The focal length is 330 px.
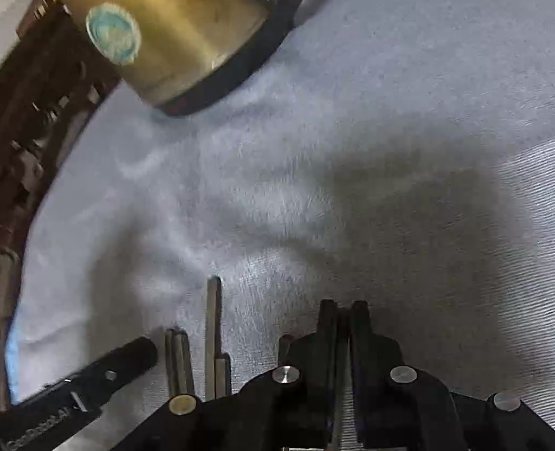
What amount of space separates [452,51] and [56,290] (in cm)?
38.9

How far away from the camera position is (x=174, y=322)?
6.92 inches

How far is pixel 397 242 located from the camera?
12.4 centimetres

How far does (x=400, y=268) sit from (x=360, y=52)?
13.3 cm

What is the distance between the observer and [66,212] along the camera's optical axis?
0.336 meters

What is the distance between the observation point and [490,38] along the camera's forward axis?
13.2cm

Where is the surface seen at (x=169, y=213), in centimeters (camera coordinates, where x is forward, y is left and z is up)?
(21.1, 7.1, 0.7)

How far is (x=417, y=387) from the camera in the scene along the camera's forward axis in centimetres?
6.9

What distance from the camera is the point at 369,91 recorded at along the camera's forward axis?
16.0cm

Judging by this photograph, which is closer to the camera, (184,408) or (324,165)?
(184,408)

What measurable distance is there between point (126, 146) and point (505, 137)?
1.004 feet

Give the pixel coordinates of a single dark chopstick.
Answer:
(331, 448)

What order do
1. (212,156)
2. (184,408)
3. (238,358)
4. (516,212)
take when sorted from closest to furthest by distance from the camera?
(184,408)
(516,212)
(238,358)
(212,156)

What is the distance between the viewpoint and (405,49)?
0.521ft

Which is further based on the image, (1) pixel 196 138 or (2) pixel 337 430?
(1) pixel 196 138

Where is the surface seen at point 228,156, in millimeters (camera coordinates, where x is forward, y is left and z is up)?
(199, 30, 41)

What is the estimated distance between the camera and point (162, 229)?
209 millimetres

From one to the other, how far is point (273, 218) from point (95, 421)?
203 mm
